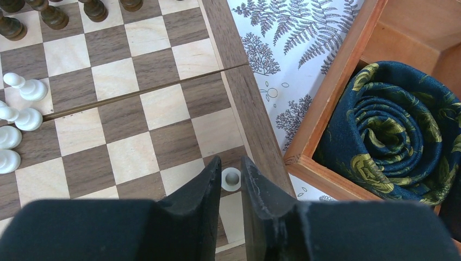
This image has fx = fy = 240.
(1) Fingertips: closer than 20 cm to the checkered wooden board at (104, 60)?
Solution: yes
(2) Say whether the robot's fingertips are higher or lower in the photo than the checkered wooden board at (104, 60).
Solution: lower
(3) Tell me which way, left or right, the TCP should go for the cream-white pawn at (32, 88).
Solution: left
